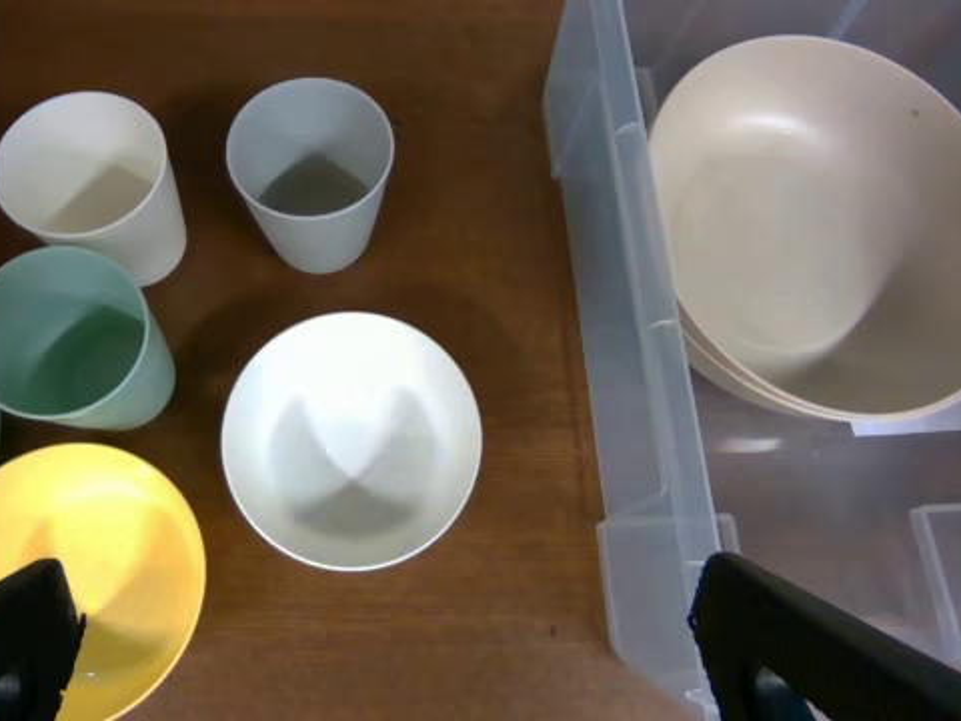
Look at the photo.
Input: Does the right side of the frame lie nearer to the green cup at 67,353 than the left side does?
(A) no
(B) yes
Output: (A)
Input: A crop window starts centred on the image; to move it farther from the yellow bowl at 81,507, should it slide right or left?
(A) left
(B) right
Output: (B)
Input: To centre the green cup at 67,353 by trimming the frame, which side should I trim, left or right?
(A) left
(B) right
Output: (B)
